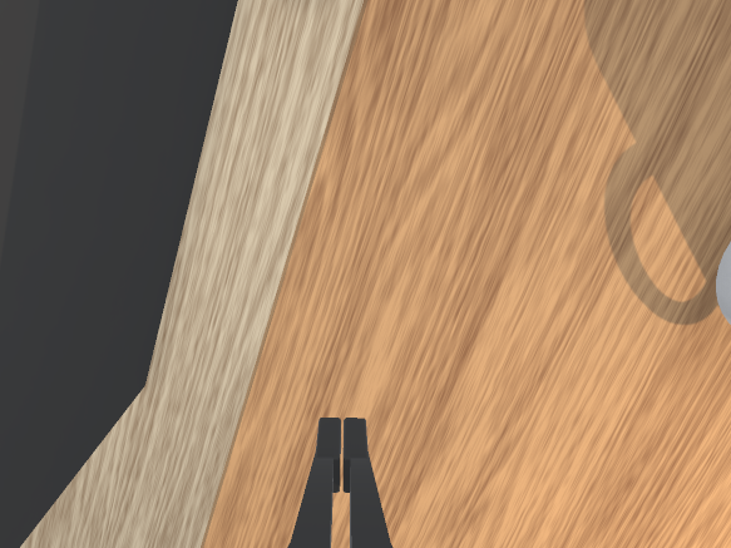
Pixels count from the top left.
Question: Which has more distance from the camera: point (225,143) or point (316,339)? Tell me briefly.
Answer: The more distant is point (225,143).

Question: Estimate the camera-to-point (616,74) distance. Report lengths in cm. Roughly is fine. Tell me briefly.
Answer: I'd say 26 centimeters.

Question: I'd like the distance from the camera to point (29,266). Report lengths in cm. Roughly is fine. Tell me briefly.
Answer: Point (29,266) sits about 50 centimeters away.

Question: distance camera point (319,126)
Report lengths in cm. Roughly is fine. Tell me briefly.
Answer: Maybe 102 centimeters.

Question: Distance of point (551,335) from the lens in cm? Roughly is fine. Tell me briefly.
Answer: 30 centimeters.

